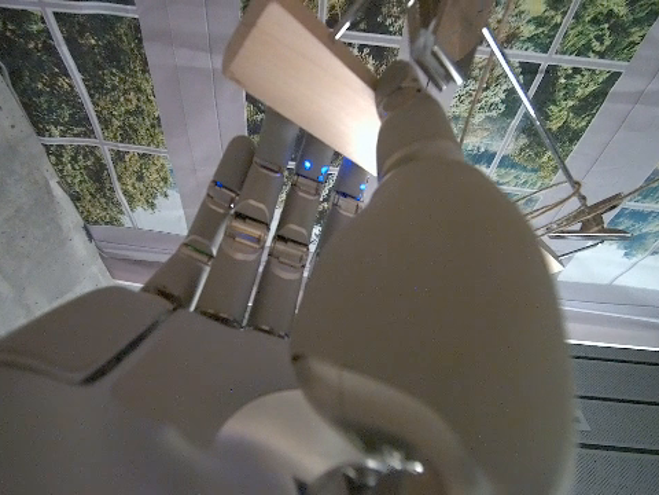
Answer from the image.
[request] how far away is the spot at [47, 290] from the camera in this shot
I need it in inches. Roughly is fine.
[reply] Approximately 26 inches
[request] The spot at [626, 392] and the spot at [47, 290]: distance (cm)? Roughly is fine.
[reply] Approximately 234 centimetres
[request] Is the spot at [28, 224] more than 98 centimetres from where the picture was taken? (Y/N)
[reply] N
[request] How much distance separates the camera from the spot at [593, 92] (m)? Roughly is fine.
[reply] Approximately 0.51 metres
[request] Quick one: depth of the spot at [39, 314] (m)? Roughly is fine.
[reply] Approximately 0.65 metres
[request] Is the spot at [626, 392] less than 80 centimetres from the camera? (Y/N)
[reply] N
